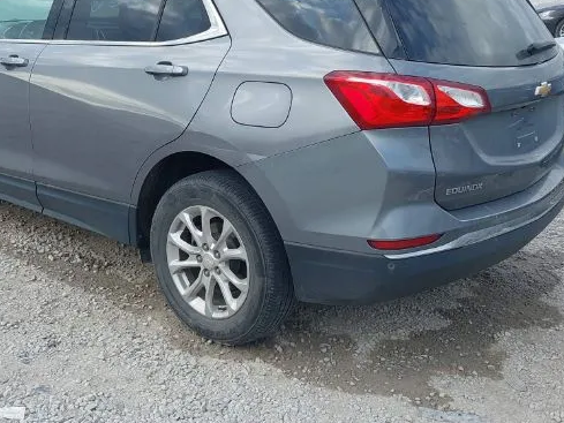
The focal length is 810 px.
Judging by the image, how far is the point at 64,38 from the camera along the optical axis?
161 inches

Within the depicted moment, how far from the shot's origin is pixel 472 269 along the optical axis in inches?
134

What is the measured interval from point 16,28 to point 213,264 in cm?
192

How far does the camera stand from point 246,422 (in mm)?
3192

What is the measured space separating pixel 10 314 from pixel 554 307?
9.05 feet

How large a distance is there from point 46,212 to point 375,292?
2.04 meters

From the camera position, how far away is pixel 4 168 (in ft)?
14.7

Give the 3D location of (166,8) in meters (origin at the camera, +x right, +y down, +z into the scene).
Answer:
(-0.54, -0.95, 3.70)

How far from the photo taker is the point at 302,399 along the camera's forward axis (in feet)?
11.0

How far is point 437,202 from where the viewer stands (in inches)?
124

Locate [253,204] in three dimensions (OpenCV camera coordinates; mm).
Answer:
(-121, -30, 3392)

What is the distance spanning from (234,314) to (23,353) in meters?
0.97

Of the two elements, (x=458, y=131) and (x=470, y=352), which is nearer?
(x=458, y=131)

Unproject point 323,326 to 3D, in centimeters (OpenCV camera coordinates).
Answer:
(20, 55, 398)

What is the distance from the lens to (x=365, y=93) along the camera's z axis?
9.97 feet

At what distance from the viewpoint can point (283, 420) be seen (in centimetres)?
322

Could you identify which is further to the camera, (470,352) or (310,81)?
(470,352)

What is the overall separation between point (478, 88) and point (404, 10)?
1.38 ft

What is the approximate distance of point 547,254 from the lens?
501cm

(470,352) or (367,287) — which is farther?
(470,352)

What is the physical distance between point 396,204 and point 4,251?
2687 millimetres
